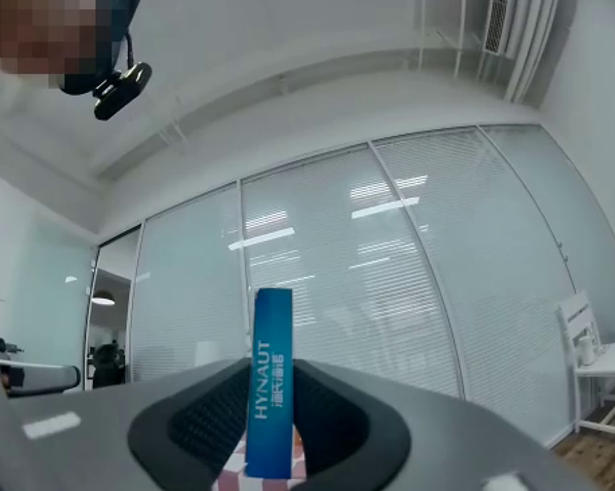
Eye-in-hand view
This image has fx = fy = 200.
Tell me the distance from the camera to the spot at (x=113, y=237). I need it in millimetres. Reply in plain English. Somewhere near 1677 millimetres.
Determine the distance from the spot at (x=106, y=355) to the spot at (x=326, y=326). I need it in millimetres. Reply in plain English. Best guess: 1444 millimetres.
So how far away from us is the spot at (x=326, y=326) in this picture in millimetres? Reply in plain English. It's about 1057 millimetres away.
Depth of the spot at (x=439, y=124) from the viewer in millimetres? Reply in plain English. I'd say 1523 millimetres.
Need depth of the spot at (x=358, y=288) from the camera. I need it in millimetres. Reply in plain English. That's 1117 millimetres.
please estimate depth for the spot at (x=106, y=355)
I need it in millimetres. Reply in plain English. I'd say 811 millimetres.
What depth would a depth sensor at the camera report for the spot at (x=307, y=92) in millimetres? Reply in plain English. Its depth is about 2007 millimetres.
